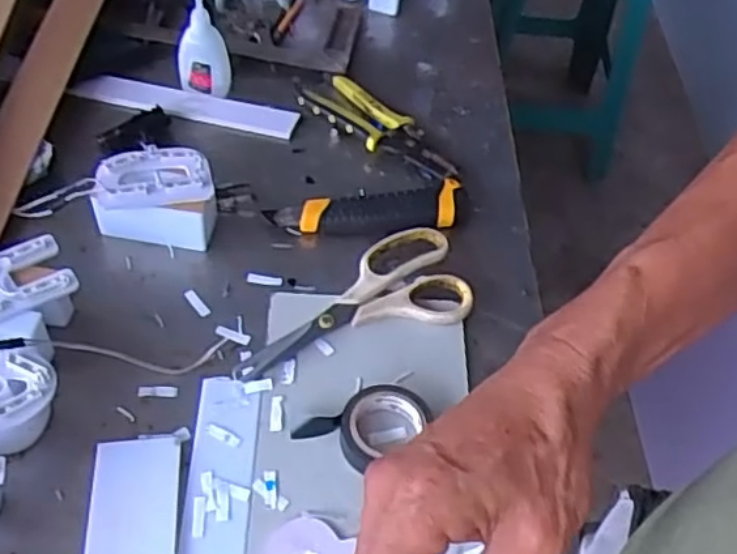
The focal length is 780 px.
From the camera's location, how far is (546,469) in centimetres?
28.5

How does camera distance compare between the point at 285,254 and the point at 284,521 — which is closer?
the point at 284,521

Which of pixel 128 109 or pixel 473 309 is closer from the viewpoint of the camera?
pixel 473 309

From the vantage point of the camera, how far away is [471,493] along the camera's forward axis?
10.67 inches

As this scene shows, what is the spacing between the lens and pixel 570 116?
1.735m

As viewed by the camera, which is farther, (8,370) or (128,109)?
(128,109)

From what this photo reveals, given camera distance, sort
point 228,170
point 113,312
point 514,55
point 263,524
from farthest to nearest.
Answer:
point 514,55
point 228,170
point 113,312
point 263,524

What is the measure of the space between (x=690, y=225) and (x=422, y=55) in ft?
1.630

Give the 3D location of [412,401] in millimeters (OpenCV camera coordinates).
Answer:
(28, 81, 508)

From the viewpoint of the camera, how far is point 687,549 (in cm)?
27.8

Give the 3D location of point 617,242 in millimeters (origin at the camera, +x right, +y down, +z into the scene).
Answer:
(540, -75, 1702)

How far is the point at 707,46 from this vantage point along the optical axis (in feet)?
5.740

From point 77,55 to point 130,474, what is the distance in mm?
399

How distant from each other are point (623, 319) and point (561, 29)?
68.73 inches

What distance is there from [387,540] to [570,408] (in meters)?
0.084

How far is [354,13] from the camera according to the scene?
2.627 ft

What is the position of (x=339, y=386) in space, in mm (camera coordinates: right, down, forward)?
(-20, 74, 531)

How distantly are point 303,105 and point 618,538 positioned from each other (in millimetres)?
432

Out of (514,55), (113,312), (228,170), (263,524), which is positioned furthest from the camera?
(514,55)

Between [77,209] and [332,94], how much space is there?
253mm

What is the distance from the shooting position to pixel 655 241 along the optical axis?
0.329 meters

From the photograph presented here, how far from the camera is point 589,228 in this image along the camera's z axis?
169.5 cm

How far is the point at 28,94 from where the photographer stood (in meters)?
0.685
